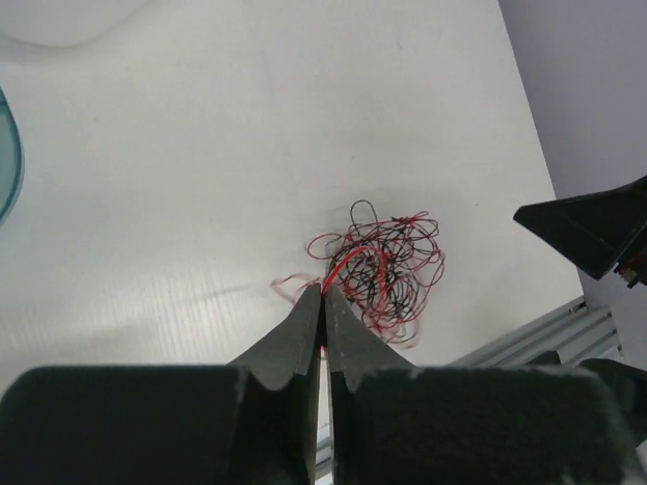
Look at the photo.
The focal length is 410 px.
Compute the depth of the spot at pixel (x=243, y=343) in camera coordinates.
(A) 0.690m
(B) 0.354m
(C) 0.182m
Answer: B
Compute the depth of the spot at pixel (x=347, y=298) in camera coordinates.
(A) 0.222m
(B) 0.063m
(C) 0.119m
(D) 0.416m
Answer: D
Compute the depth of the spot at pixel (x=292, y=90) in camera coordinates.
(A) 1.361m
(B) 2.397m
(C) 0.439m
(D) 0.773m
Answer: C
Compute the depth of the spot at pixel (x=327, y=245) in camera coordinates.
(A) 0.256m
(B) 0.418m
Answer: B
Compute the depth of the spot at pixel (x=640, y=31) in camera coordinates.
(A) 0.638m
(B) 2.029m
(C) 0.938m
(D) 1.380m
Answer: A
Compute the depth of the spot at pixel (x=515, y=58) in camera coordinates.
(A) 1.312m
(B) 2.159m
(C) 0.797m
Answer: C
